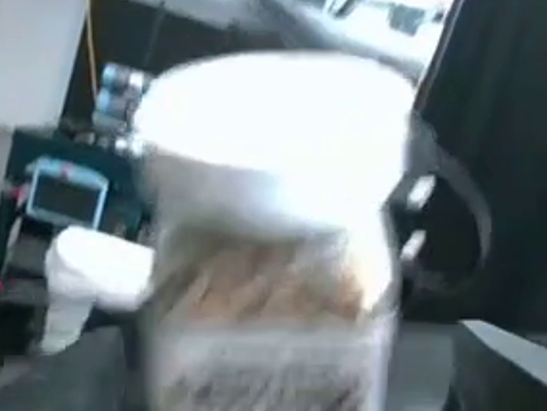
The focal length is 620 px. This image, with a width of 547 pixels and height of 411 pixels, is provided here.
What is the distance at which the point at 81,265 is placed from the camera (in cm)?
198.6

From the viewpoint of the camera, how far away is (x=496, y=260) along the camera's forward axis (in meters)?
1.28

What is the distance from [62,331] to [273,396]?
99 mm

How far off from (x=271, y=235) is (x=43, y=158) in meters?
2.55

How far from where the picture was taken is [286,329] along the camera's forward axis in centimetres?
10.8

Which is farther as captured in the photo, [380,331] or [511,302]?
[511,302]

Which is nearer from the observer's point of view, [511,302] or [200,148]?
[200,148]

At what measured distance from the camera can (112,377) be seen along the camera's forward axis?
92mm

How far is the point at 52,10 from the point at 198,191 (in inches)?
182.61

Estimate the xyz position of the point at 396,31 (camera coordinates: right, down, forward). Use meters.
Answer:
(0.757, -1.085, 4.041)

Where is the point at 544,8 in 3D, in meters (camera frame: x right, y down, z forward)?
(0.526, -0.384, 1.284)

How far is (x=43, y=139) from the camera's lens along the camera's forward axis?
2461 mm

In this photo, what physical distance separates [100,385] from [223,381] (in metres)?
0.03

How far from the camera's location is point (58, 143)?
8.039 feet

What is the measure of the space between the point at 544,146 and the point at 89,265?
1379 mm

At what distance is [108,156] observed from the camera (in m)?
2.44

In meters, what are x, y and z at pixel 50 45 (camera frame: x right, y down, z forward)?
(-1.562, -1.118, 4.284)

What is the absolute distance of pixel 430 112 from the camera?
142.6cm

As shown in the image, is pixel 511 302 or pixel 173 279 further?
pixel 511 302

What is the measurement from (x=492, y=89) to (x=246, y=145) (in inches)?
52.40

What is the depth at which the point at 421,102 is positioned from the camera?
56.91 inches
